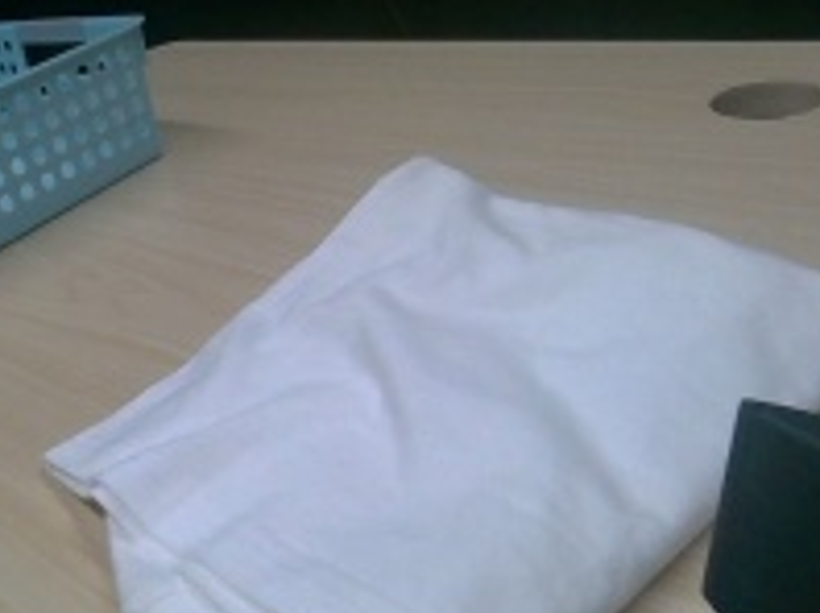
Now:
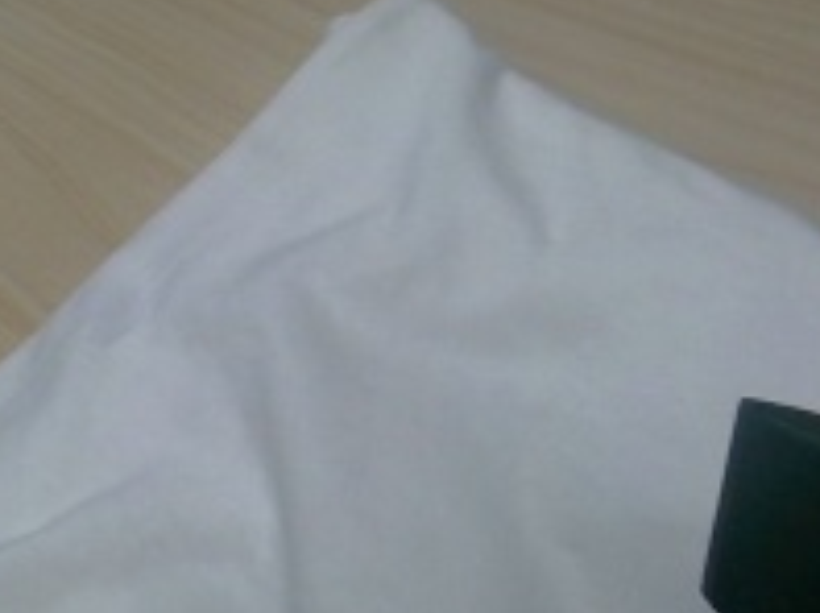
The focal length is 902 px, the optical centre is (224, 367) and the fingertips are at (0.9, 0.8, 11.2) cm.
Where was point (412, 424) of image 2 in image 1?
[462, 341]
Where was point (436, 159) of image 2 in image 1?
[454, 228]
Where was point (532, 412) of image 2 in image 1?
[537, 328]
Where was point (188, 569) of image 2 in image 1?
[323, 424]
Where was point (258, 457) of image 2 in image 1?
[364, 369]
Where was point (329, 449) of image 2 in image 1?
[411, 354]
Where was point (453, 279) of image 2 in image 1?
[475, 275]
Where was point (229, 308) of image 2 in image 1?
[335, 307]
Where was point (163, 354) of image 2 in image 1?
[290, 338]
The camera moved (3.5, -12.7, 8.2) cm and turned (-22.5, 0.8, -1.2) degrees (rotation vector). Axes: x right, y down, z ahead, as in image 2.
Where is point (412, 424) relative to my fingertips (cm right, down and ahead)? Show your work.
Same point in image 1: (462, 341)
Lens distortion: small
Corrected for the turn = (462, 341) rotated by (22.5, -0.8, 1.2) degrees = (475, -31)
Parallax in y = -31 − 424 = -455 px
Pixels from centre = -31 − 367 = -398 px
Depth = (focal length × move down − pixels from centre × move ahead) / parallax = (902 × (-12.7) − (-398) × 8.2) / (-455) = (-11455.4 − (-3263.6)) / (-455) = -8191.8 / (-455) = 18.0 cm
Right of the camera = (x − centre x) × depth / focal length = (412 − 224) × 18.0 / 902 = 3.8 cm
Down from the camera = (y − centre y) × depth / focal length = (424 − 367) × 18.0 / 902 = 1.1 cm
Offset = (right, down, depth) − fingertips = (3.8, 1.1, 18.0) − (0.9, 0.8, 11.2) = (2.9, 0.3, 6.8) cm
Between the fingers? no
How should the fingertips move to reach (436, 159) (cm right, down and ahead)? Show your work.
Same point in image 1: (454, 228)
Lens distortion: small
Corrected for the turn = (454, 228) rotated by (22.5, -0.8, 1.2) degrees = (482, -173)
Parallax in y = -173 − 159 = -332 px
Pixels from centre = -173 − 367 = -540 px
Depth = (focal length × move down − pixels from centre × move ahead) / parallax = (902 × (-12.7) − (-540) × 8.2) / (-332) = (-11455.4 − (-4428)) / (-332) = -7027.4 / (-332) = 21.2 cm
Right of the camera = (x − centre x) × depth / focal length = (436 − 224) × 21.2 / 902 = 5.0 cm
Down from the camera = (y − centre y) × depth / focal length = (159 − 367) × 21.2 / 902 = -4.9 cm
Offset = (right, down, depth) − fingertips = (5.0, -4.9, 21.2) − (0.9, 0.8, 11.2) = (4.1, -5.7, 10.0) cm
Between the fingers? no
